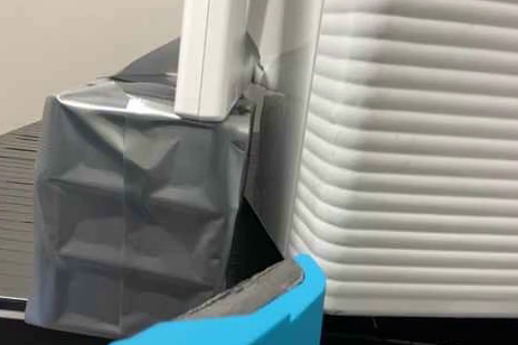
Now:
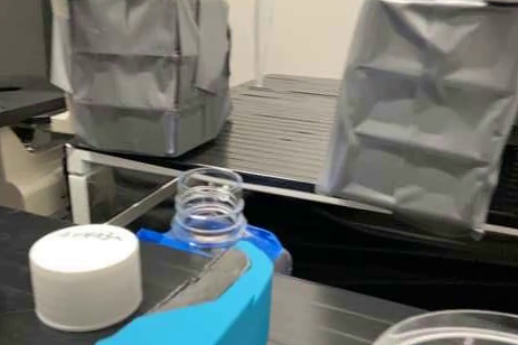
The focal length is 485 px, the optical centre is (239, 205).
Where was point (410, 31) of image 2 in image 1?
[102, 142]
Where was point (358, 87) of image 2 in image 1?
[55, 203]
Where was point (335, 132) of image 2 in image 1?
[37, 253]
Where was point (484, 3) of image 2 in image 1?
[180, 117]
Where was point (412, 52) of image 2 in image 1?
[109, 165]
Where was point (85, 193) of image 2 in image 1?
out of view
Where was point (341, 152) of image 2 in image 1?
[49, 278]
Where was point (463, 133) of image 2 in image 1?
[181, 256]
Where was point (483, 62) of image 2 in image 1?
[189, 180]
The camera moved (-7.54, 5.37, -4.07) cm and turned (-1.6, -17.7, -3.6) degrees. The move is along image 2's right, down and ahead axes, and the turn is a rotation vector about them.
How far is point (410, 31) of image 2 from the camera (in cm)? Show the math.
Same point in image 1: (102, 142)
Lens distortion: small
With the camera's turn undone = (102, 142) rotated by (1.6, 17.7, 3.6) degrees = (259, 127)
Parallax in x = 259 − 410 = -151 px
Pixels from centre = 259 − 239 = 20 px
Depth = (focal length × move right − pixels from centre × move ahead) ÷ parallax = (485 × (-7.54) − 20 × (-4.07)) ÷ (-151) = (-3656.9 − (-81.4)) ÷ (-151) = -3575.5 ÷ (-151) = 23.7 cm
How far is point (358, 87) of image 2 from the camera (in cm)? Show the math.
Same point in image 1: (55, 203)
Lens distortion: small
With the camera's turn undone = (55, 203) rotated by (1.6, 17.7, 3.6) degrees = (214, 184)
Parallax in x = 214 − 358 = -144 px
Pixels from centre = 214 − 239 = -25 px
Depth = (focal length × move right − pixels from centre × move ahead) ÷ parallax = (485 × (-7.54) − (-25) × (-4.07)) ÷ (-144) = (-3656.9 − 101.75) ÷ (-144) = -3758.65 ÷ (-144) = 26.1 cm
